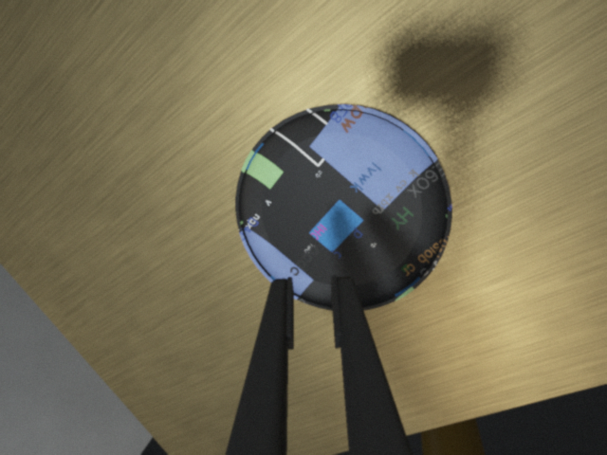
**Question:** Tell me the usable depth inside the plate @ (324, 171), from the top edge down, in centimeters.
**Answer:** 0.7

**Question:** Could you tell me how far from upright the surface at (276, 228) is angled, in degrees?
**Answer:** 90

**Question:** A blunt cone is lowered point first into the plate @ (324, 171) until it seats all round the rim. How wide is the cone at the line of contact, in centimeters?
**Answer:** 13.0

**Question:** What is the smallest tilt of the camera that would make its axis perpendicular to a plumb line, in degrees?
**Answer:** 66

